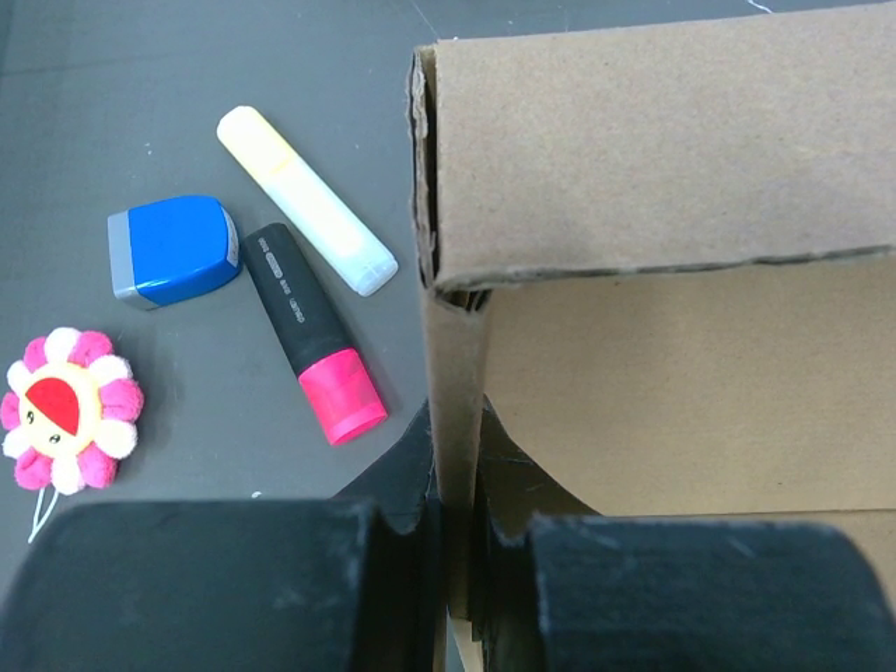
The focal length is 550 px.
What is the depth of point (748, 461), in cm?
19.2
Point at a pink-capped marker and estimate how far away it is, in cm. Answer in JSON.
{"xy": [325, 360], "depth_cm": 22.5}
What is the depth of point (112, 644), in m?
0.029
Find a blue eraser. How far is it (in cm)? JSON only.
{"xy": [175, 245], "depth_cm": 24.0}
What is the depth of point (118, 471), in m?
0.235
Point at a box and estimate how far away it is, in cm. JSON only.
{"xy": [654, 206], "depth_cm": 6.6}
